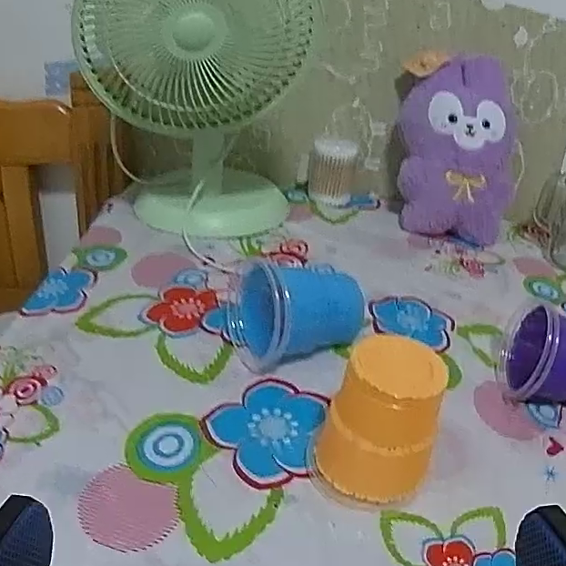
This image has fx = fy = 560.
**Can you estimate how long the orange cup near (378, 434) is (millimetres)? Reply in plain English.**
It's 90 mm long.

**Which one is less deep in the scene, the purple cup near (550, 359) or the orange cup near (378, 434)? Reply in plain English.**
The orange cup is closer to the camera.

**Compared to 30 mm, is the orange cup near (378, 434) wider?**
yes

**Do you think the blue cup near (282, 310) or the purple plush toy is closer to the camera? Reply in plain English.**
Pretty sure it's the blue cup.

